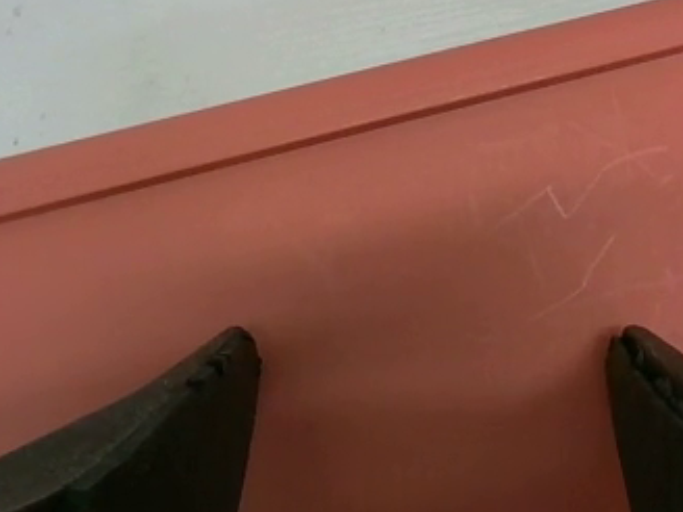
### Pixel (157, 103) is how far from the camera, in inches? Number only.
12.4

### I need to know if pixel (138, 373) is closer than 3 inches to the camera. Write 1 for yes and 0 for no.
0

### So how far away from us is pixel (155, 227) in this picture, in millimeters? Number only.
159

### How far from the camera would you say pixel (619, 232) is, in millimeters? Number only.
144

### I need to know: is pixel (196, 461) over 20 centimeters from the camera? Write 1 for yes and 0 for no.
0

